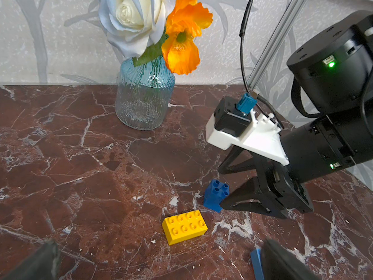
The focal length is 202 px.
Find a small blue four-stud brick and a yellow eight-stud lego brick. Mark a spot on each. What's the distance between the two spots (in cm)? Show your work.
Small blue four-stud brick: pixel (215, 194), depth ≈ 34.5 cm
Yellow eight-stud lego brick: pixel (185, 226), depth ≈ 30.8 cm
Gap across the image ≈ 6.6 cm
Depth gap = 34.5 - 30.8 = 3.7 cm
Distance = √(gap across the image² + depth gap²) = √(6.6² + 3.7²) = 7.6 cm
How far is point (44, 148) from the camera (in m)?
0.367
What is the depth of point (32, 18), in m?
0.443
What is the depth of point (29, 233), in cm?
26.7
